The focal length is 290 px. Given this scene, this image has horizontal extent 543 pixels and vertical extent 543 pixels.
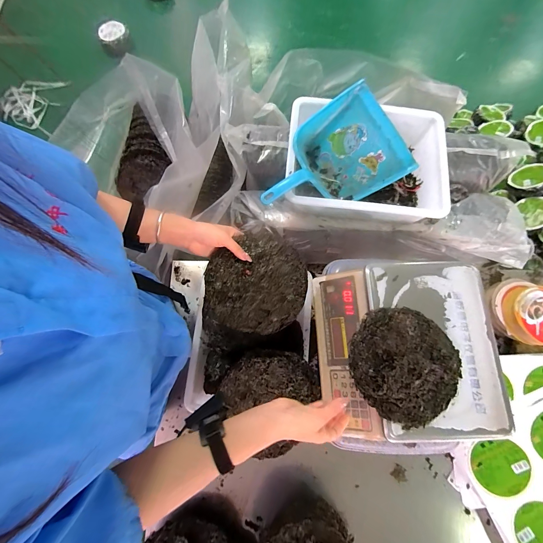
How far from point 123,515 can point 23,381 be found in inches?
8.44

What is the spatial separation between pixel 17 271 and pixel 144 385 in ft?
0.630

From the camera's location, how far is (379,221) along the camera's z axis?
27.50 inches

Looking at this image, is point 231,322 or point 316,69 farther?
point 316,69

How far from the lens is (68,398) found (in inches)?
9.46

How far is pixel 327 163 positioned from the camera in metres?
0.693

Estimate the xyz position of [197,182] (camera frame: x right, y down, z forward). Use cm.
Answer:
(-22.6, -27.2, 87.9)

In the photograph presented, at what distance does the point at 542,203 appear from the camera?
3.769 feet

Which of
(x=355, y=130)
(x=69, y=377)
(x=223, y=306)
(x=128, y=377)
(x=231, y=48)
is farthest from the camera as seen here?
(x=231, y=48)

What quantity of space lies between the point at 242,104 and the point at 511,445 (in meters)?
1.117

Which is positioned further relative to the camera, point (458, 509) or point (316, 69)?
point (316, 69)

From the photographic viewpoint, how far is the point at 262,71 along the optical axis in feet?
5.843

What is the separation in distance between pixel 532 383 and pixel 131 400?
0.901m

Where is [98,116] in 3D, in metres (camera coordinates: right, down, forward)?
(-0.554, -0.496, 0.919)

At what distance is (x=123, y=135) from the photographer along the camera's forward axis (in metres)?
0.978

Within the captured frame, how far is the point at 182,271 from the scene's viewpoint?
829 mm

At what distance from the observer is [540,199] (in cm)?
115.2

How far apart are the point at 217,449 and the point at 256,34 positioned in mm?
2115

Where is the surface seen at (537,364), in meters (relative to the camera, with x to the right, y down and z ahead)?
(0.665, 0.232, 0.717)

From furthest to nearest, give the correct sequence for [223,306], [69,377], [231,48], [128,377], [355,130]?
[231,48] → [355,130] → [223,306] → [128,377] → [69,377]

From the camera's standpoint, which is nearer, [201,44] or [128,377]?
[128,377]

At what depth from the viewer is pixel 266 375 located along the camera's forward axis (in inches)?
24.04

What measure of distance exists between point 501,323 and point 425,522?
1.721ft
